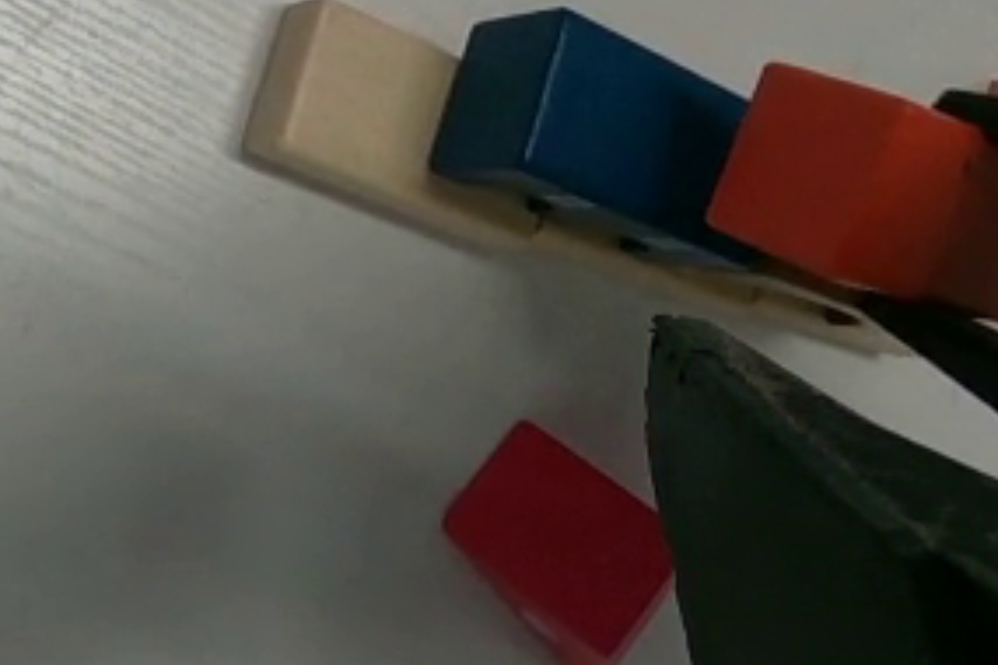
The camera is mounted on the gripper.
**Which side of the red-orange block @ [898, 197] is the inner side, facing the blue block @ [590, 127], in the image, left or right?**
left

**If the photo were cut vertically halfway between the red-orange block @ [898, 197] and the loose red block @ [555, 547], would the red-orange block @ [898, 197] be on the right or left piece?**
right

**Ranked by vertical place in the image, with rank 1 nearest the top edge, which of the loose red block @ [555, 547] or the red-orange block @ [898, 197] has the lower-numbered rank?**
the red-orange block

